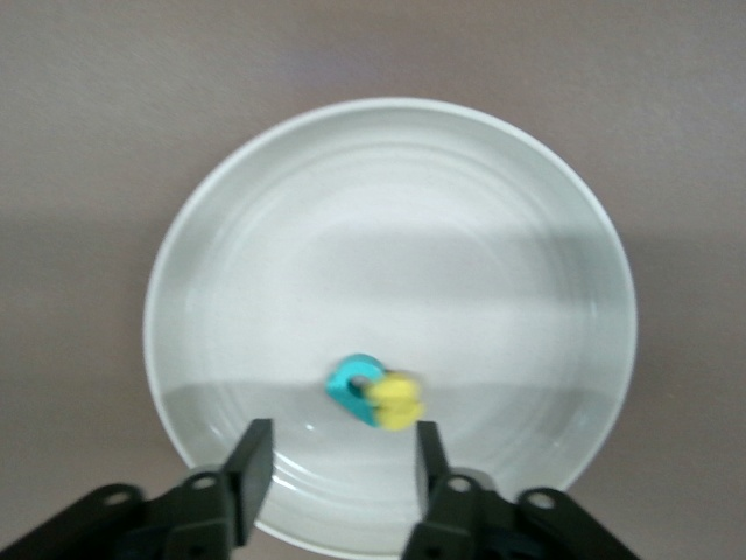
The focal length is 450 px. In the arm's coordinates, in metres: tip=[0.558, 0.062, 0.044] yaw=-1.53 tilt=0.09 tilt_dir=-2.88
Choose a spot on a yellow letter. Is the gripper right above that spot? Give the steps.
Yellow letter: at (399, 401)
Spot straight below the gripper: (349, 399)
Error right in the picture ≈ 0.022 m
Error up in the picture ≈ 0.000 m
Picture right, in the arm's axes = (cos(yaw), sin(yaw)) = (cos(-1.53), sin(-1.53)) = (0.041, -0.999)
Picture up, in the arm's axes = (-sin(yaw), cos(yaw)) = (0.999, 0.041)
Move = error right × picture right + error up × picture up = 0.022 × (0.041, -0.999) + 0.000 × (0.999, 0.041) = (0.001, -0.022) m
New position = tip + move = (0.558, 0.062) + (0.001, -0.022) = (0.559, 0.040) m
Length of the move = √(0.001² + (-0.022)²) = 0.022 m
Lined up (within 0.02 m)? 0.022 ≥ 0.02, so no
